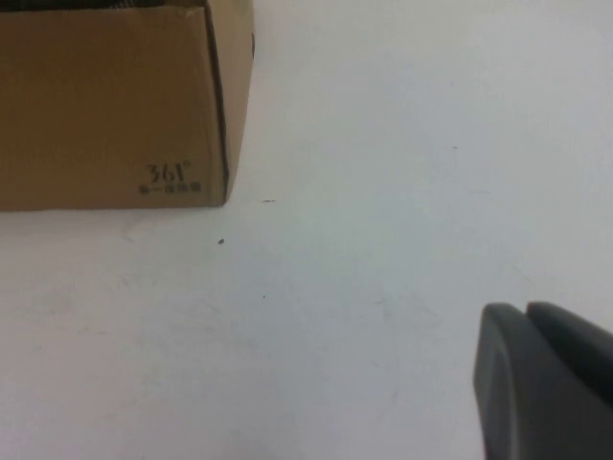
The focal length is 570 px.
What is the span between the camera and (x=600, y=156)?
0.40 meters

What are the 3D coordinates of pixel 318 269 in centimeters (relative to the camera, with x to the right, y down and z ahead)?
(1.1, 1.8, 31.6)

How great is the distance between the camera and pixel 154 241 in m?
0.34

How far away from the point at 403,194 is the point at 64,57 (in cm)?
21.1

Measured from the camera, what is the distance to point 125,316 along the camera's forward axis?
293mm

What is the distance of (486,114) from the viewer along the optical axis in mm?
447

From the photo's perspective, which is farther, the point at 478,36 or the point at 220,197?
the point at 478,36

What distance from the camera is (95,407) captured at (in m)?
0.25

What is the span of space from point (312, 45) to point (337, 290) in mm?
327

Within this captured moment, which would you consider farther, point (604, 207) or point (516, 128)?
point (516, 128)

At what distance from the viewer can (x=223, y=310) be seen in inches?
11.58

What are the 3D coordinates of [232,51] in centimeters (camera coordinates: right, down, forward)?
(-4.1, -11.4, 35.8)

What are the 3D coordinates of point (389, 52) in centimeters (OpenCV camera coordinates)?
(8.5, -17.2, 53.9)

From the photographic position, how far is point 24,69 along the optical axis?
304 millimetres

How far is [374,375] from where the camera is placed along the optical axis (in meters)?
0.26

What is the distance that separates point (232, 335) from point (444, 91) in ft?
0.98

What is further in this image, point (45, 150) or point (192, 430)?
point (45, 150)

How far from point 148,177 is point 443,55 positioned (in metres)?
0.32

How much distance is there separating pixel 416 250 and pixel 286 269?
0.246 ft

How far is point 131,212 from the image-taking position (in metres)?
0.36

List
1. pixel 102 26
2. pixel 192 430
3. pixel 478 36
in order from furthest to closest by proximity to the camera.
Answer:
pixel 478 36, pixel 102 26, pixel 192 430

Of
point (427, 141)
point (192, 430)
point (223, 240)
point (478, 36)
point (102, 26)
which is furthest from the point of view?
point (478, 36)

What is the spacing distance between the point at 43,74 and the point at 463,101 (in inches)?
12.20
